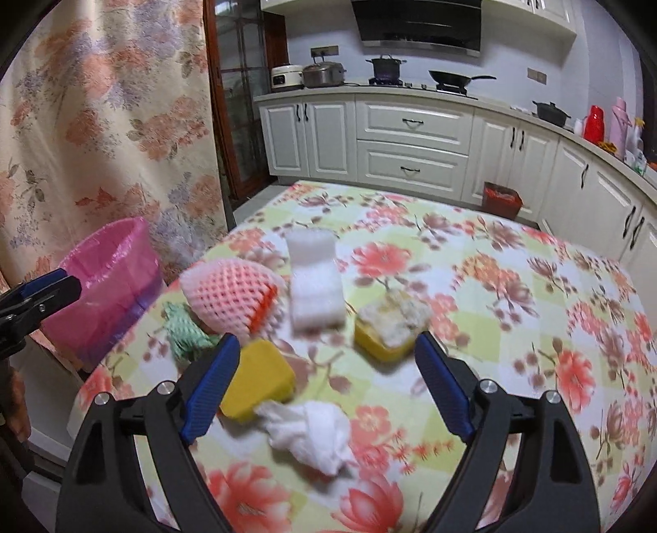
Operator: Less than 10 centimetres from the camera: is that where the crumpled white tissue at (312, 435) is? True or false?
Robot: False.
Operator: the depth at the pink-lined bin at (109, 282)?
Robot: Approx. 21.9 centimetres.
Operator: Which is at less depth: the surface at (506, 369) or the surface at (378, 74)?
Robot: The surface at (506, 369).
Operator: Can you tell me whether the surface at (529, 275) or the surface at (402, 150) is closer to the camera?
Robot: The surface at (529, 275).
Operator: closer one? the surface at (424, 164) / the surface at (208, 379)
Robot: The surface at (208, 379).
Operator: Guess how far the surface at (522, 130) is from the lens.
Robot: Approx. 96.7 centimetres.
Operator: Find the real distance, not the image one, between the pink-lined bin at (109, 282) and the crumpled white tissue at (312, 435).
Robot: Approx. 28.0 centimetres.
Operator: Distance, the surface at (378, 74) to the surface at (506, 369)?
Robot: Approx. 180.8 centimetres.
